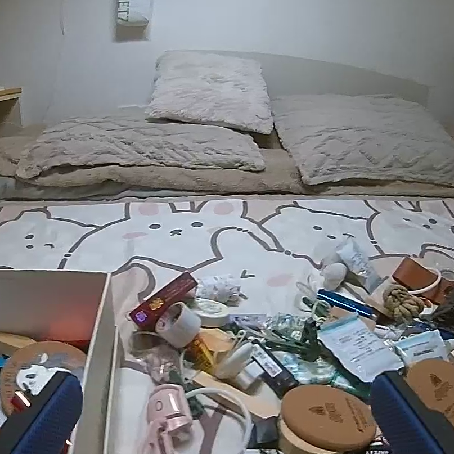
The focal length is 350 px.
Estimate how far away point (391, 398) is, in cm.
9.4
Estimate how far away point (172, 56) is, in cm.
100.4
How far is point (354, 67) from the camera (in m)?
1.156
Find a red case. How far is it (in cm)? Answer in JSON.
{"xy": [147, 315], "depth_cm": 38.8}
